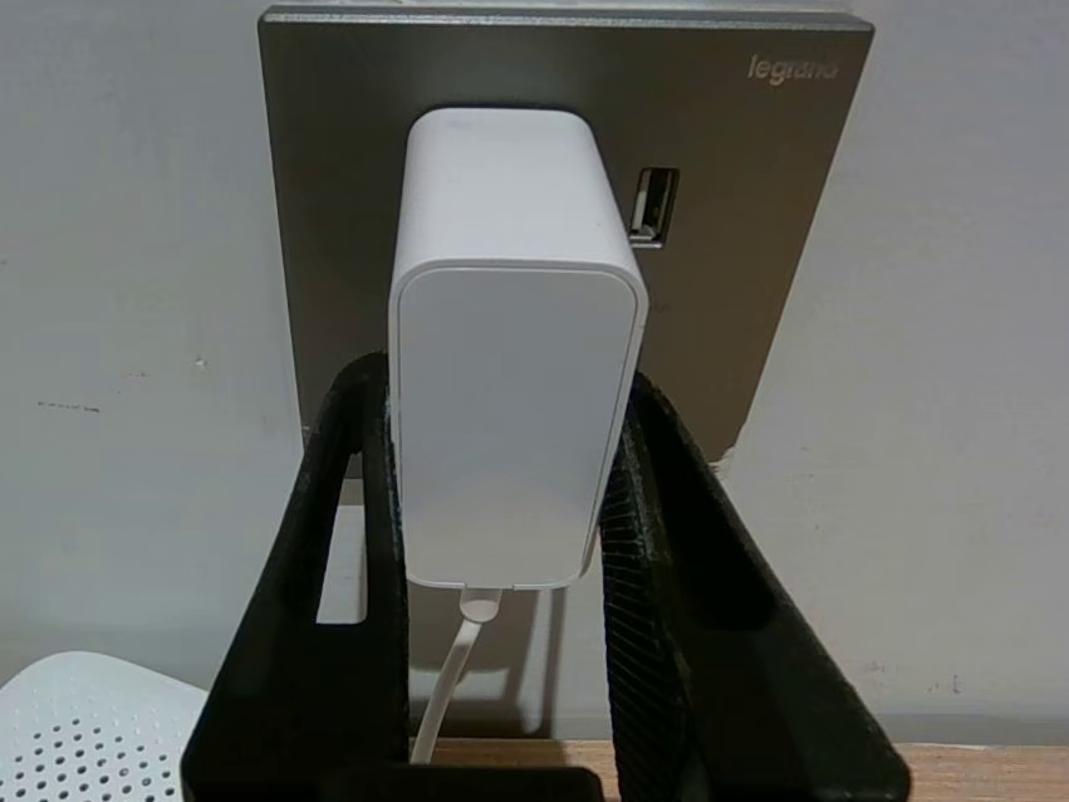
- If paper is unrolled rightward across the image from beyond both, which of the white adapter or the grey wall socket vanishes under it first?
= the white adapter
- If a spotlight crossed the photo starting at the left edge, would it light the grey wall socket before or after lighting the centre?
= after
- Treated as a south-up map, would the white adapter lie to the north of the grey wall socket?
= yes
